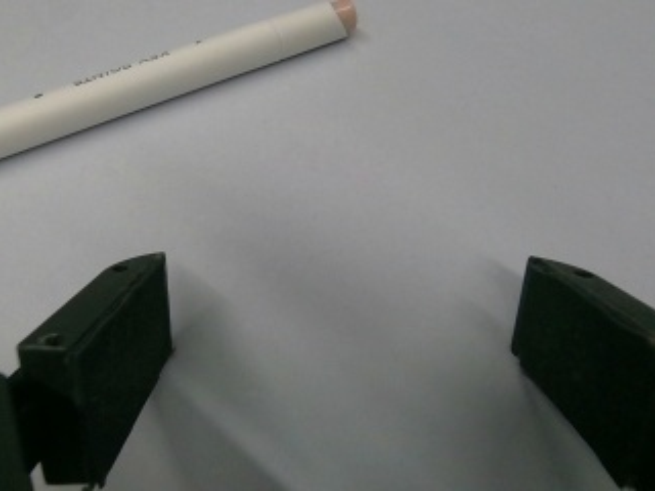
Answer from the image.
(1) Camera-to-spot at x=220, y=297 range?
Solution: Approximately 10.6 centimetres
(2) what is distance of the marker at x=111, y=86 to the camera
Solution: Approximately 12.3 centimetres
(3) depth of the spot at x=197, y=35
Solution: Approximately 15.0 centimetres
(4) Which one is more distant from the lens: the spot at x=545, y=348 or the spot at x=396, y=168?
Solution: The spot at x=396, y=168
(5) What's the range from the camera to the spot at x=340, y=187?
Solution: Approximately 12.3 centimetres
(6) What distance separates the spot at x=154, y=80 from the camera?
Solution: Approximately 12.6 centimetres
(7) What is the distance between the camera and the spot at x=160, y=172?
Solution: Approximately 12.2 centimetres
